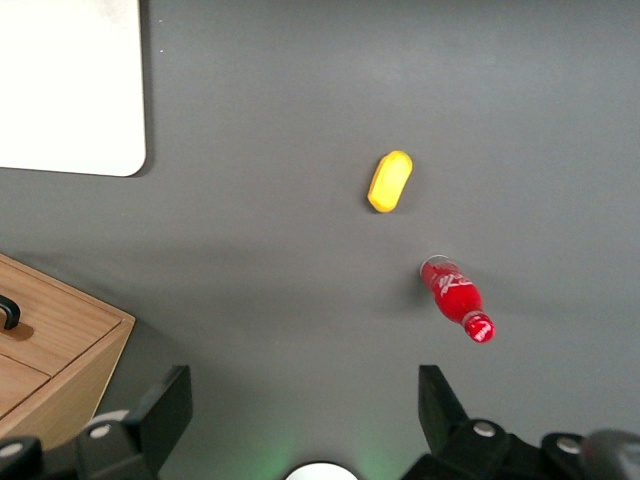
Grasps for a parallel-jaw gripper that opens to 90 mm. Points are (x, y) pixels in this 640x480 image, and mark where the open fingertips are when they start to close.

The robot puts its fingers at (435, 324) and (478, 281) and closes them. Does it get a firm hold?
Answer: No

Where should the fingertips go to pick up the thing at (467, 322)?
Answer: [[453, 330], [490, 304]]

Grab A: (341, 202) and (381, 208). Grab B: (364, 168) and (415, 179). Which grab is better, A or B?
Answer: B

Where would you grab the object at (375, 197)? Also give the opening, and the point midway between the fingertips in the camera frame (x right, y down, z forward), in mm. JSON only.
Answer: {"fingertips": [[367, 171], [406, 188]], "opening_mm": 59, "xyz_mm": [84, -81, 521]}

